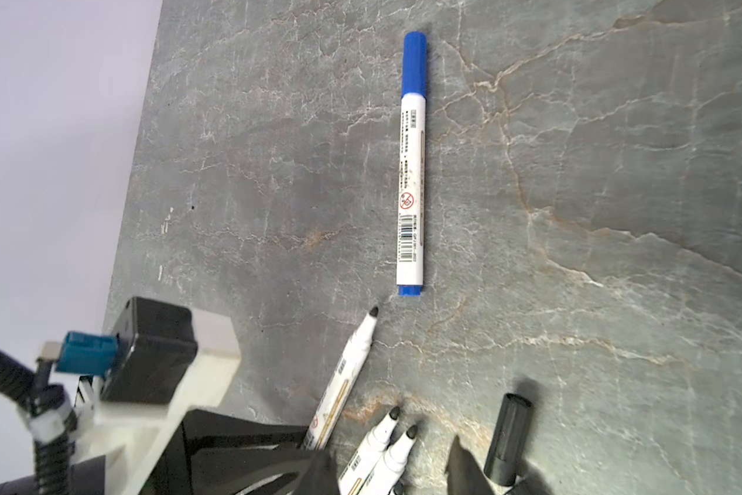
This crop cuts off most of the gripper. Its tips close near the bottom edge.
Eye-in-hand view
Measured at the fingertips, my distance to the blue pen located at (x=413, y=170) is 5.9 in.
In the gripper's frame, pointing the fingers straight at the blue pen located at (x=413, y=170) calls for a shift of 0.6 in right and 1.0 in up.
